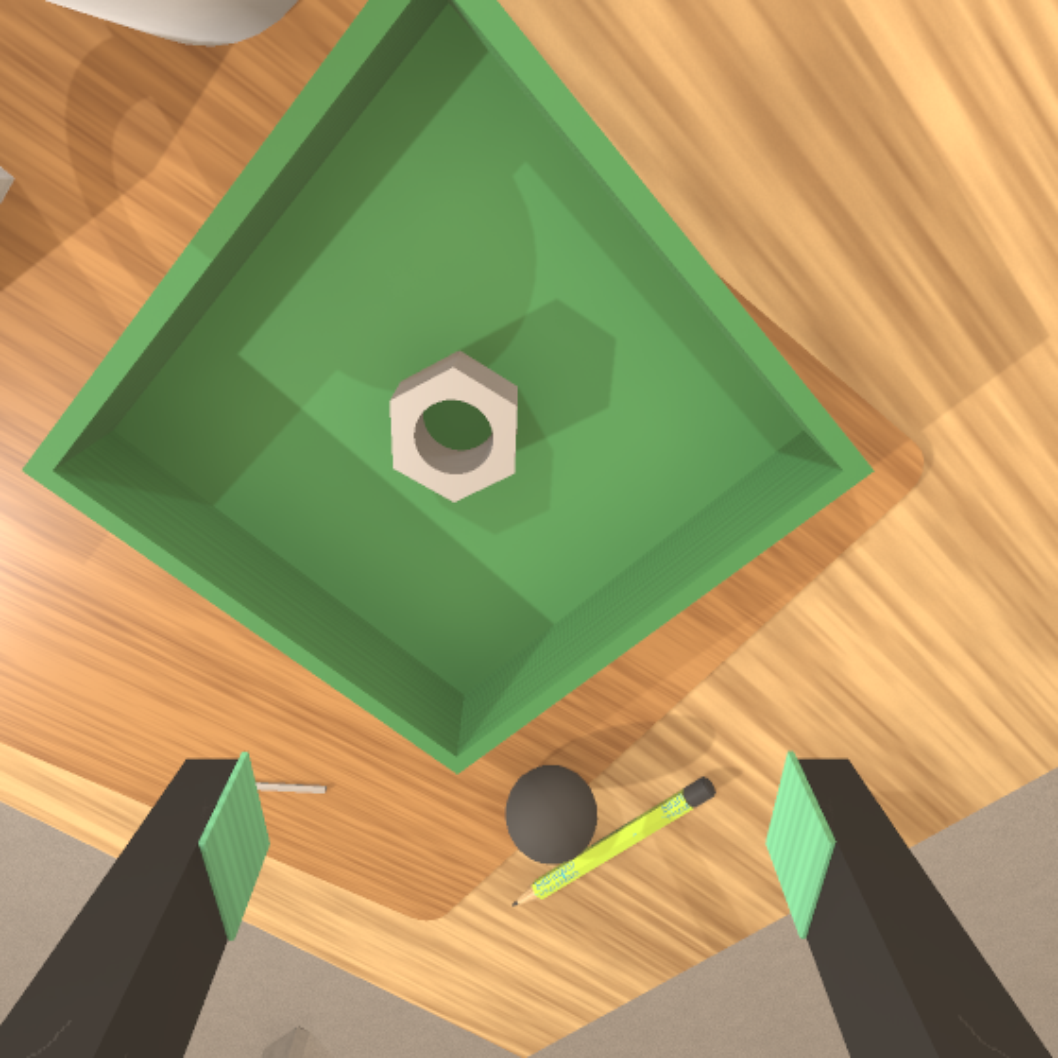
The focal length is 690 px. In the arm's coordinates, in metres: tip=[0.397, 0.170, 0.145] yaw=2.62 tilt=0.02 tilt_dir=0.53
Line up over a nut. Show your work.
Nut: at (437, 458)
Where the gripper would land: (525, 415)
Offset right in the image ~ -0.029 m
Offset up in the image ~ -0.011 m
Image right, in the arm's axes = (cos(yaw), sin(yaw)) = (cos(2.62), sin(2.62)) = (-0.867, 0.498)
Image up, in the arm's axes = (-sin(yaw), cos(yaw)) = (-0.498, -0.867)
Move = offset right * image right + offset up * image up = -0.029 * (-0.867, 0.498) + (-0.011) * (-0.498, -0.867) = (0.031, -0.005) m
Goal = tip + move = (0.397, 0.170) + (0.031, -0.005) = (0.428, 0.165) m
Distance to move = sqrt(0.031**2 + (-0.005)**2) = 0.031 m
Already lined up (within 0.02 m)? 0.031 >= 0.02, so no
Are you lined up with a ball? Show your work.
Ball: at (550, 815)
Where the gripper would land: (525, 415)
Offset right in the image ~ 0.011 m
Offset up in the image ~ -0.158 m
Image right, in the arm's axes = (cos(yaw), sin(yaw)) = (cos(2.62), sin(2.62)) = (-0.867, 0.498)
Image up, in the arm's axes = (-sin(yaw), cos(yaw)) = (-0.498, -0.867)
Move = offset right * image right + offset up * image up = 0.011 * (-0.867, 0.498) + (-0.158) * (-0.498, -0.867) = (0.069, 0.142) m
Goal = tip + move = (0.397, 0.170) + (0.069, 0.142) = (0.466, 0.312) m
Distance to move = sqrt(0.069**2 + 0.142**2) = 0.158 m
Lined up (within 0.02 m)? 0.158 >= 0.02, so no
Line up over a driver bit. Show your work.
Driver bit: at (291, 786)
Where the gripper would land: (525, 415)
Offset right in the image ~ -0.106 m
Offset up in the image ~ -0.179 m
Image right, in the arm's axes = (cos(yaw), sin(yaw)) = (cos(2.62), sin(2.62)) = (-0.867, 0.498)
Image up, in the arm's axes = (-sin(yaw), cos(yaw)) = (-0.498, -0.867)
Move = offset right * image right + offset up * image up = -0.106 * (-0.867, 0.498) + (-0.179) * (-0.498, -0.867) = (0.181, 0.102) m
Goal = tip + move = (0.397, 0.170) + (0.181, 0.102) = (0.578, 0.272) m
Distance to move = sqrt(0.181**2 + 0.102**2) = 0.208 m
Already lined up (within 0.02 m)? 0.208 >= 0.02, so no
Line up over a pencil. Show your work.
Pencil: at (620, 839)
Where the gripper would land: (525, 415)
Offset right in the image ~ 0.047 m
Offset up in the image ~ -0.210 m
Image right, in the arm's axes = (cos(yaw), sin(yaw)) = (cos(2.62), sin(2.62)) = (-0.867, 0.498)
Image up, in the arm's axes = (-sin(yaw), cos(yaw)) = (-0.498, -0.867)
Move = offset right * image right + offset up * image up = 0.047 * (-0.867, 0.498) + (-0.210) * (-0.498, -0.867) = (0.064, 0.205) m
Goal = tip + move = (0.397, 0.170) + (0.064, 0.205) = (0.461, 0.375) m
Distance to move = sqrt(0.064**2 + 0.205**2) = 0.215 m
Already lined up (within 0.02 m)? 0.215 >= 0.02, so no
